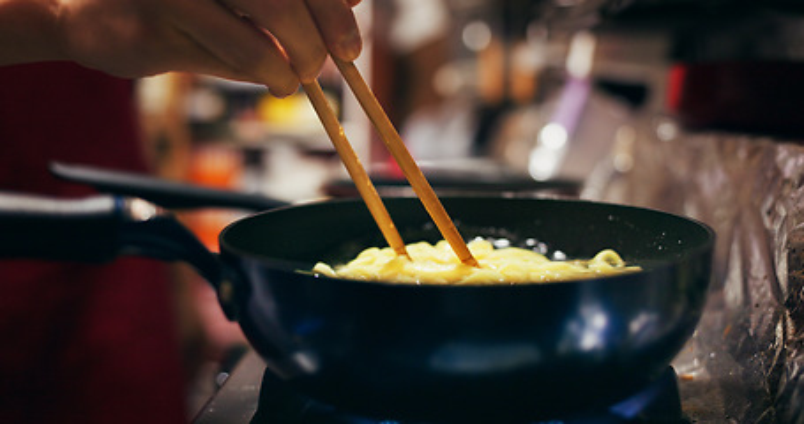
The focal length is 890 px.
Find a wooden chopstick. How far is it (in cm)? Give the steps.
Position in the image: (405, 159)
Edge pixels: (338, 59), (472, 265)
Apparent size = √((472 − 338)² + (265 − 59)²) = 246 px
Real size ≈ 13.2 cm
Depth = focal length × real size ÷ apparent size = 890 × 13.2 ÷ 246 = 47.8 cm
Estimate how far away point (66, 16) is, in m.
0.454
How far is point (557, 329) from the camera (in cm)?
36.9
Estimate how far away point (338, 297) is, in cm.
37.5
